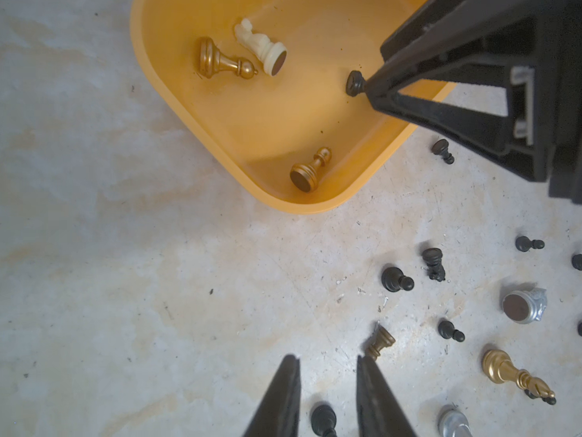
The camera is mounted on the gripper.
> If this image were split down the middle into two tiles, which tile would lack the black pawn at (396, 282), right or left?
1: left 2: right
1
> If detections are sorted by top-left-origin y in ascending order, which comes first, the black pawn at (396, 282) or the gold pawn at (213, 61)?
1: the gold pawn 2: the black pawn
1
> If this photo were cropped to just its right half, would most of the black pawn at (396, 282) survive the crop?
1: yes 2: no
1
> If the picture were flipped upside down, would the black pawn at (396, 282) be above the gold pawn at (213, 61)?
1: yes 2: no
1
